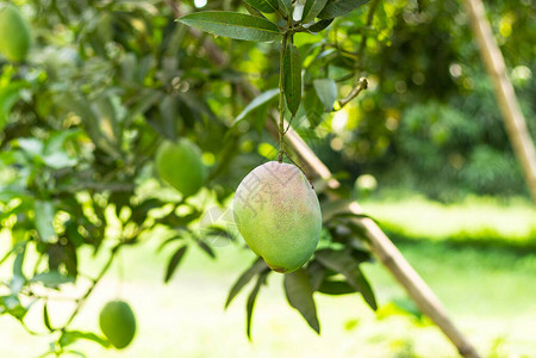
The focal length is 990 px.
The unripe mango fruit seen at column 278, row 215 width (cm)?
The breadth of the unripe mango fruit seen at column 278, row 215 is about 8.7 cm.
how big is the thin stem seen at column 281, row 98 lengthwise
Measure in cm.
At its longest, the thin stem seen at column 281, row 98 measures roughly 12.9 cm.
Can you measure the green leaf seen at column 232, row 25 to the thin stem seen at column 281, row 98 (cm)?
The actual distance between the green leaf seen at column 232, row 25 and the thin stem seen at column 281, row 98 is close to 9.6 cm.
